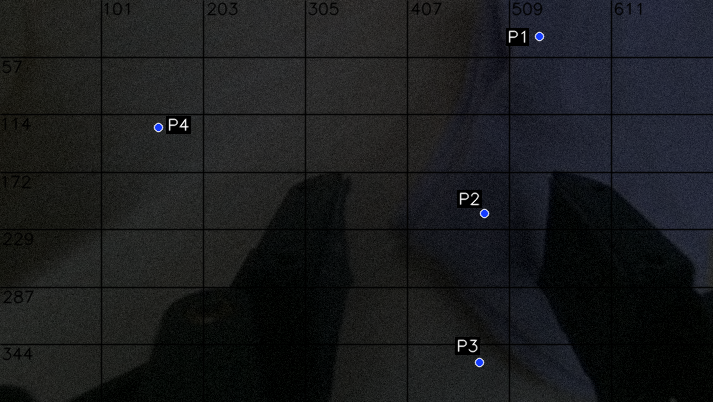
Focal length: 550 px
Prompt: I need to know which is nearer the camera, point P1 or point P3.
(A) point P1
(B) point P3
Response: (A) point P1

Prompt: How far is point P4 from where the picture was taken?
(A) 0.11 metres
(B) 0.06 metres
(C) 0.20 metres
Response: (A) 0.11 metres

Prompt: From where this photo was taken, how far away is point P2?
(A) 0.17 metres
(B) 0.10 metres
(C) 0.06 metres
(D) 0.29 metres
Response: (B) 0.10 metres

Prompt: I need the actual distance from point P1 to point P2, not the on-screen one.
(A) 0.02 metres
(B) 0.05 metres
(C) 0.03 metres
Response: (C) 0.03 metres

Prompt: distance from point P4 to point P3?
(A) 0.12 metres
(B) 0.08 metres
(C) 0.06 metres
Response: (B) 0.08 metres

